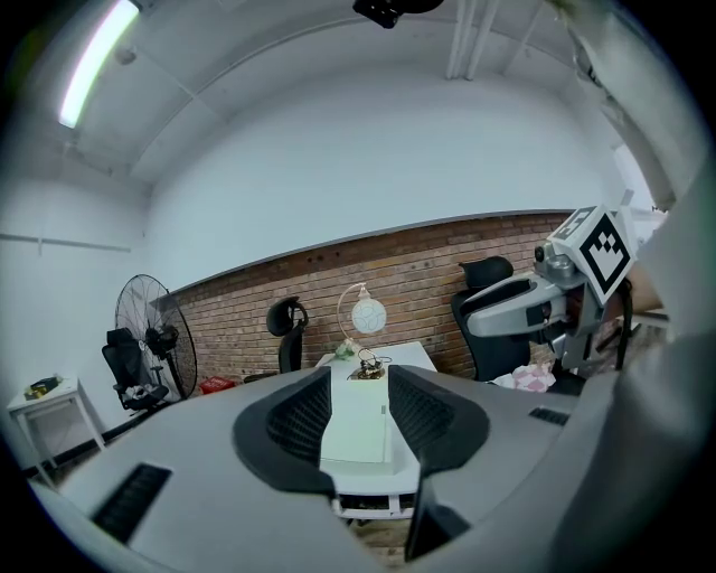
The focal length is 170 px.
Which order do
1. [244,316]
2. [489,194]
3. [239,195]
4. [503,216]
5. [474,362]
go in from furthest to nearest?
[244,316], [239,195], [503,216], [489,194], [474,362]

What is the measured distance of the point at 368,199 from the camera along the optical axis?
894 mm

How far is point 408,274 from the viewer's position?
1.012m

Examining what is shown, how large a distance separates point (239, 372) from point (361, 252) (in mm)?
1465

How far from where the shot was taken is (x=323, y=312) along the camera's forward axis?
1.092 meters

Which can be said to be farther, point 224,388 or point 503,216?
point 224,388

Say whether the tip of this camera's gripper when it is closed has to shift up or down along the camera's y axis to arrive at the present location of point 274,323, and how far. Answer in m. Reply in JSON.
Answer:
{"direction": "down", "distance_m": 0.116}

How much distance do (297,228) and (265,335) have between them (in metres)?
0.825

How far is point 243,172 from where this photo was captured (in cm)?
101.2

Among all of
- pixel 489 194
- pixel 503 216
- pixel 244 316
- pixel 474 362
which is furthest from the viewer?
pixel 244 316

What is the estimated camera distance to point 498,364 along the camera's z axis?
0.684 m

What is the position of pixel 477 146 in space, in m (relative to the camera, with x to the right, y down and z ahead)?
(0.765, -0.907, 0.775)

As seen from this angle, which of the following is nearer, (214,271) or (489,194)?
(489,194)

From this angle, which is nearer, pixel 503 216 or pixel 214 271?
pixel 503 216

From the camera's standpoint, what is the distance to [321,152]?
0.918 m

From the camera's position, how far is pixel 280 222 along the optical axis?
97.7 centimetres

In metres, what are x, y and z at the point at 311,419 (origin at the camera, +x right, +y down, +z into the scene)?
(-0.025, 0.070, 0.072)

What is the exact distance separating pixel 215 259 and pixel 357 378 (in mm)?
1335

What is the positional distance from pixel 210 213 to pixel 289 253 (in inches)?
35.23

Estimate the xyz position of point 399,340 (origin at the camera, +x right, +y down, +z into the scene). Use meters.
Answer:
(0.255, 0.356, 1.023)

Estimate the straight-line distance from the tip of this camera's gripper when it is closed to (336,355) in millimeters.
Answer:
917

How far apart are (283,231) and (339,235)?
0.370 meters

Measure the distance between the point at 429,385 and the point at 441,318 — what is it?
1.048m

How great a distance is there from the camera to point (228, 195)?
103.7cm

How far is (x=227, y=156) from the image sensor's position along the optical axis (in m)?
1.036

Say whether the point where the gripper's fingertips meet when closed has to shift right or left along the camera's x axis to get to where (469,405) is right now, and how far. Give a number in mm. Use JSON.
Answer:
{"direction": "right", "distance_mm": 32}

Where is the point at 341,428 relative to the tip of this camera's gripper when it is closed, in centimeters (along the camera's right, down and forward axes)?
(-5.9, 35.5, 28.3)
